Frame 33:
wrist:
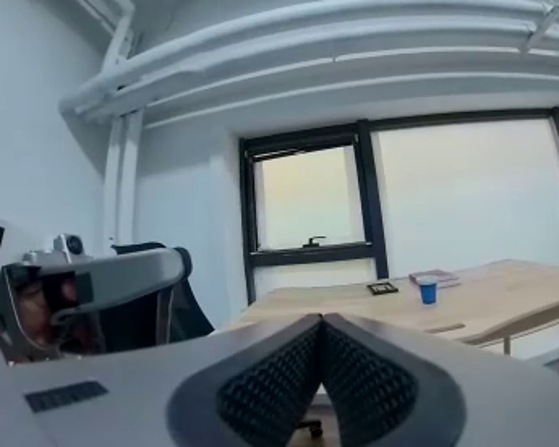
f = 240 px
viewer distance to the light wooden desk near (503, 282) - 0.709 metres
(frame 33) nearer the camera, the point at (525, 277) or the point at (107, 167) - the point at (525, 277)
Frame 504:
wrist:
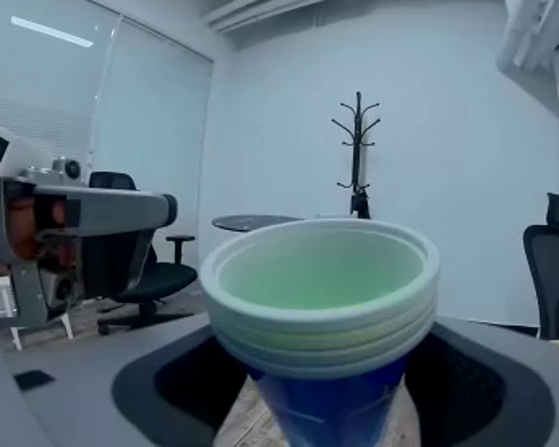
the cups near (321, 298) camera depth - 0.113 metres
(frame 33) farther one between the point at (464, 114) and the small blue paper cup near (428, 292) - the point at (464, 114)
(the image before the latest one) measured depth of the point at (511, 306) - 0.506 metres
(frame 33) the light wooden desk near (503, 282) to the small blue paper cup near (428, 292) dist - 0.352 metres
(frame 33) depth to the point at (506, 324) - 0.448 metres
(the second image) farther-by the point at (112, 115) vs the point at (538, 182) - 0.769 metres
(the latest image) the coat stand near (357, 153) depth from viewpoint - 1.620 metres
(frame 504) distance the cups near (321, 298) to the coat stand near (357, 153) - 1.685 metres
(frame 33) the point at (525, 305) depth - 0.479 metres
